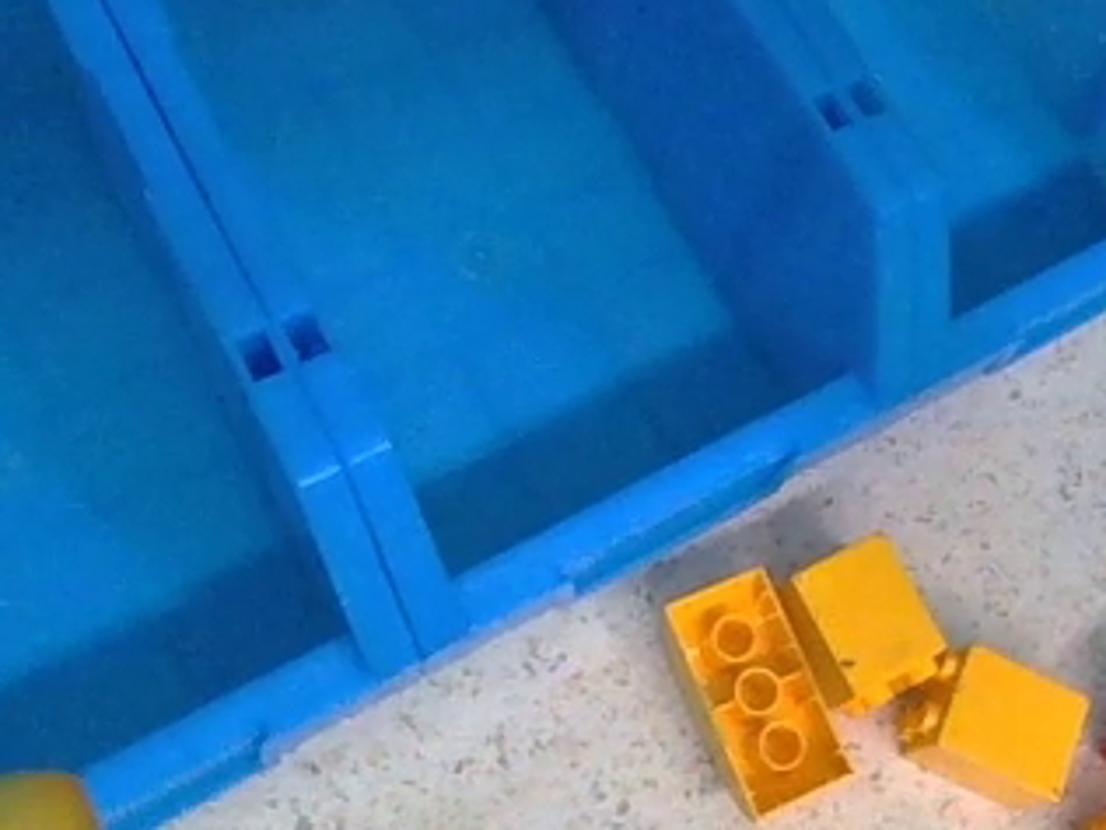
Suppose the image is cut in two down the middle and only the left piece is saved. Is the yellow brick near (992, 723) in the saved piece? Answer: no
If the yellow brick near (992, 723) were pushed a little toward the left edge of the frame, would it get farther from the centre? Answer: no
